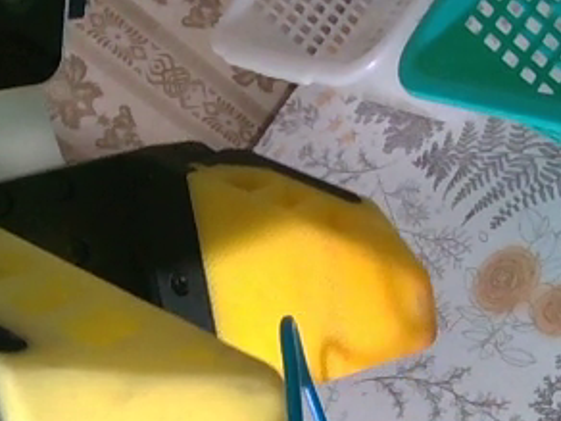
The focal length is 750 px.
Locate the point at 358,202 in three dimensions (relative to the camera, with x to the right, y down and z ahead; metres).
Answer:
(0.017, -0.001, 0.166)

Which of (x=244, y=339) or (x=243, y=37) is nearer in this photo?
(x=244, y=339)

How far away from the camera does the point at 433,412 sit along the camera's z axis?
1.253 feet

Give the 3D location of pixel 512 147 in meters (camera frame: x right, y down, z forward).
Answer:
(0.138, -0.037, 0.447)

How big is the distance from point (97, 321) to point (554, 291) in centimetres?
31.0

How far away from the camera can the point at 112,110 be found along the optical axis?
721 mm

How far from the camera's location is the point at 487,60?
1.269 feet

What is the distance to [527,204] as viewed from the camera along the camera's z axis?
0.41 m

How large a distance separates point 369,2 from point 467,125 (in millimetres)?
213

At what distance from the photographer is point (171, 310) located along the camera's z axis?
179 mm

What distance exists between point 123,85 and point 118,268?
57.2 centimetres

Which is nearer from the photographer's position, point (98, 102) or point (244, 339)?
point (244, 339)

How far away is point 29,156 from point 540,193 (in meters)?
0.31

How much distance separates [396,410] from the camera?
1.315 ft

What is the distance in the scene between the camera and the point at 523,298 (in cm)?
38.0

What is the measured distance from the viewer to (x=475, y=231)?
43.1cm

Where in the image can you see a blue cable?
(296,404)

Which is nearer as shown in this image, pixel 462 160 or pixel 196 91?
pixel 462 160
